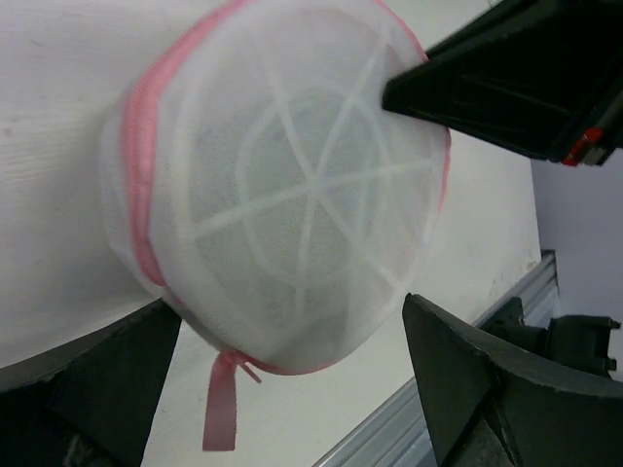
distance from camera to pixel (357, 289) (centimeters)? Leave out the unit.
18.0
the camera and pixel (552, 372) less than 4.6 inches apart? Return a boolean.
True
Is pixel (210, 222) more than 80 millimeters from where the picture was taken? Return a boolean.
True
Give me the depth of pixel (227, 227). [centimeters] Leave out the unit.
13.1
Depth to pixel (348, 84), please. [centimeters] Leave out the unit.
16.0
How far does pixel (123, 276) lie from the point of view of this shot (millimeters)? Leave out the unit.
222
